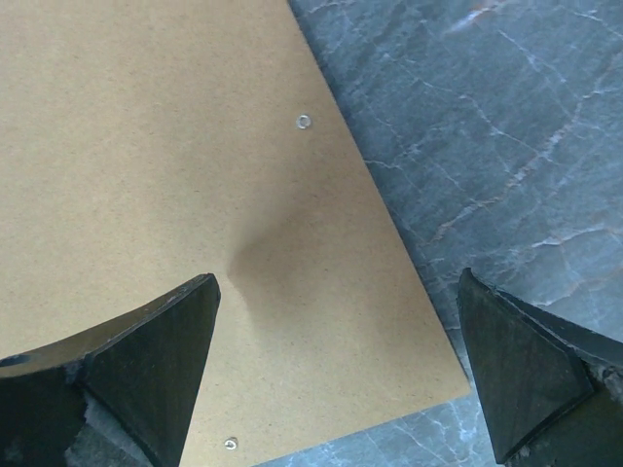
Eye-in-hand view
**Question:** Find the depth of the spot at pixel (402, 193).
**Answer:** Roughly 148 millimetres

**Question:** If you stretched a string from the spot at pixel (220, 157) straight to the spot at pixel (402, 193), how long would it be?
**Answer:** Roughly 69 millimetres

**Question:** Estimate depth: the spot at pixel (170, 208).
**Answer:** Roughly 169 millimetres

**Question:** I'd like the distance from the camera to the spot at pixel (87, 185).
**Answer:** Roughly 176 millimetres

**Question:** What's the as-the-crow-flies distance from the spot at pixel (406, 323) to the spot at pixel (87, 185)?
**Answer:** Roughly 138 millimetres

